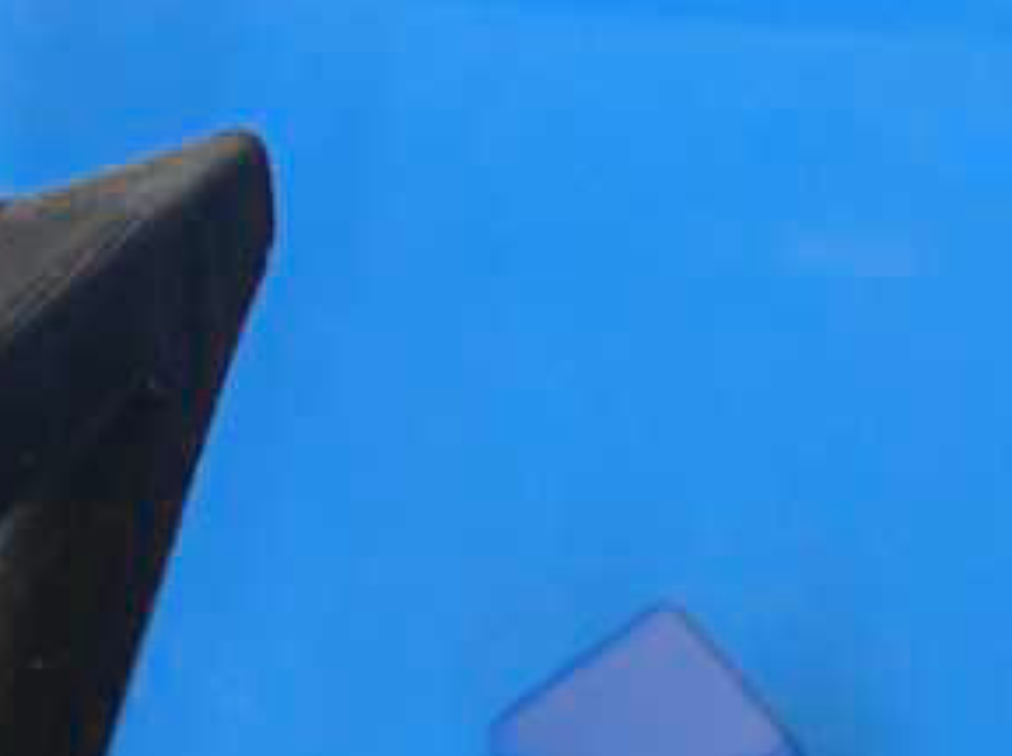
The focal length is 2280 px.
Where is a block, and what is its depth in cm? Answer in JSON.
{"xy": [642, 726], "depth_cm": 36.5}
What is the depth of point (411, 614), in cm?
43.0
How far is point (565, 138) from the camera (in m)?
0.511
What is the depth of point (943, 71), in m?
0.530
